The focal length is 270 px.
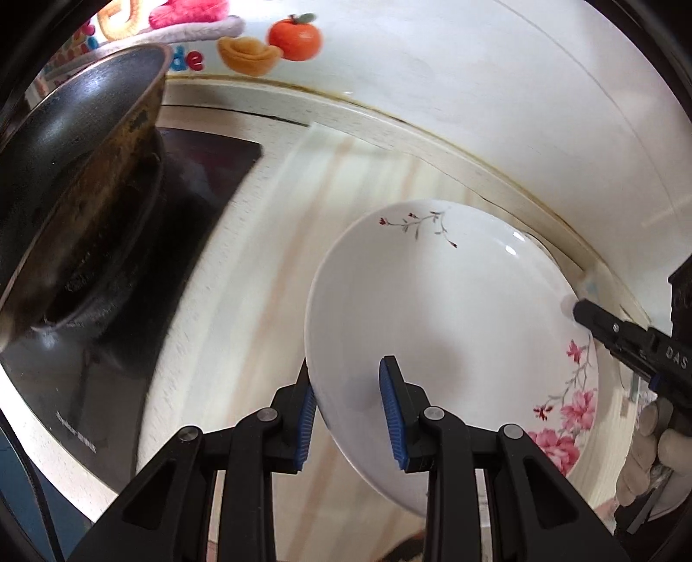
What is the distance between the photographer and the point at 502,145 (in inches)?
10.56

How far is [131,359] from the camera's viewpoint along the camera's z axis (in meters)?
0.191

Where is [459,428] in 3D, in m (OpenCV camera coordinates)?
(0.032, 0.040, 0.066)

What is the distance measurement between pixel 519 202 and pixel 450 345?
31.3cm

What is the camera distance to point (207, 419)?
0.200 metres

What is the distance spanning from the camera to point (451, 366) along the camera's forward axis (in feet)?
0.542

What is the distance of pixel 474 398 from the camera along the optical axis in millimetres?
160

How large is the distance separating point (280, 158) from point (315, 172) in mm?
50

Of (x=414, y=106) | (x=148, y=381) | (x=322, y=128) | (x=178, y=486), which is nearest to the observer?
(x=178, y=486)

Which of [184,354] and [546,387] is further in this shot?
[184,354]

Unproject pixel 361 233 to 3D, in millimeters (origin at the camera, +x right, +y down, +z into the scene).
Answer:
(7, -34, 148)

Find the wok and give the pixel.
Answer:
[73, 186]

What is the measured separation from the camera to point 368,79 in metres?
0.243

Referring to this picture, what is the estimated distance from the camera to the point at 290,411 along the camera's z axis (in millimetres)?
79

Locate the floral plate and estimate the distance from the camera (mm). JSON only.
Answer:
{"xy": [450, 302], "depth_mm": 175}

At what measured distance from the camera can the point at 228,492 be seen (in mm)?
43

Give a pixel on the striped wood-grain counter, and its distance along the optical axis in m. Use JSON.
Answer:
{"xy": [277, 268], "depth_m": 0.255}

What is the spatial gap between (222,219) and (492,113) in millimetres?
340

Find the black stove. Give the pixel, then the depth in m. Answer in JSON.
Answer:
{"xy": [203, 173], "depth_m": 0.257}

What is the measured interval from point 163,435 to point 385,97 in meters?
0.450
